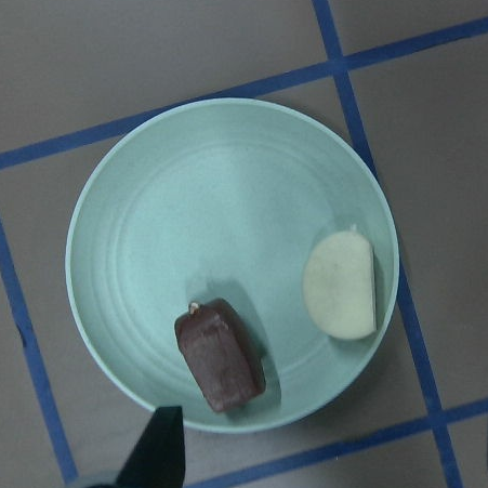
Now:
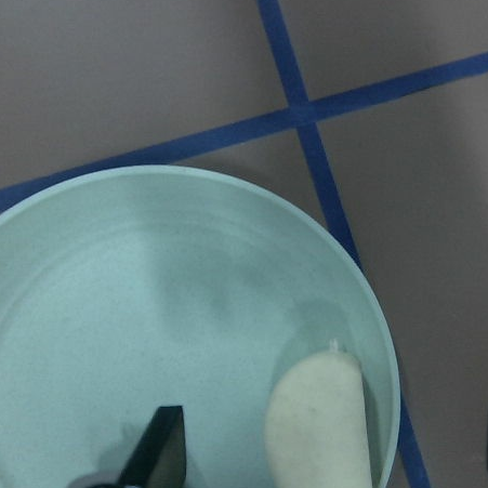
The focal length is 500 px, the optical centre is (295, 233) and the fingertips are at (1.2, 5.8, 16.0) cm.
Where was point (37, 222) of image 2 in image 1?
[155, 136]
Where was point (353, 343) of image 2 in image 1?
[368, 230]
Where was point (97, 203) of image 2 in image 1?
[194, 125]
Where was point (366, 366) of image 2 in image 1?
[376, 245]
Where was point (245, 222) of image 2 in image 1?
[294, 142]
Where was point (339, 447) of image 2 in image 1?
[352, 289]
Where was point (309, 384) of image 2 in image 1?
[333, 249]
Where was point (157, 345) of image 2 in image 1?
[231, 227]
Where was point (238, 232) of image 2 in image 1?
[289, 149]
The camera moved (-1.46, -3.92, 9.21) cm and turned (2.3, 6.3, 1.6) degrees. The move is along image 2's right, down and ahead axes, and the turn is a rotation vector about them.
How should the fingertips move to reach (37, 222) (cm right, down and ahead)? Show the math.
Match in image 1: (155, 136)
Lens distortion: small
Corrected for the turn = (155, 136) rotated by (-2.3, -6.3, -1.6) degrees = (92, 158)
Parallax in y = 158 − 222 = -64 px
Pixels from centre = 158 − 233 = -75 px
Depth = (focal length × move down − pixels from centre × move ahead) ÷ parallax = (500 × (-3.92) − (-75) × 9.21) ÷ (-64) = (-1960 − (-690.75)) ÷ (-64) = -1269.25 ÷ (-64) = 19.8 cm
Right of the camera = (x − centre x) × depth ÷ focal length = (37 − 295) × 19.8 ÷ 500 = -10.2 cm
Down from the camera = (y − centre y) × depth ÷ focal length = (222 − 233) × 19.8 ÷ 500 = -0.4 cm
Offset = (right, down, depth) − fingertips = (-10.2, -0.4, 19.8) − (1.2, 5.8, 16.0) = (-11.4, -6.2, 3.8) cm
If I closed now, would that point be between the fingertips? no
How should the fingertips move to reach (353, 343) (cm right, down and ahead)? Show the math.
Match in image 1: (368, 230)
Lens distortion: small
Corrected for the turn = (368, 230) rotated by (-2.3, -6.3, -1.6) degrees = (313, 249)
Parallax in y = 249 − 343 = -94 px
Pixels from centre = 249 − 233 = 16 px
Depth = (focal length × move down − pixels from centre × move ahead) ÷ parallax = (500 × (-3.92) − 16 × 9.21) ÷ (-94) = (-1960 − 147.36) ÷ (-94) = -2107.36 ÷ (-94) = 22.4 cm
Right of the camera = (x − centre x) × depth ÷ focal length = (353 − 295) × 22.4 ÷ 500 = 2.6 cm
Down from the camera = (y − centre y) × depth ÷ focal length = (343 − 233) × 22.4 ÷ 500 = 4.9 cm
Offset = (right, down, depth) − fingertips = (2.6, 4.9, 22.4) − (1.2, 5.8, 16.0) = (1.4, -0.9, 6.4) cm
If I closed now, would that point be between the fingertips? no
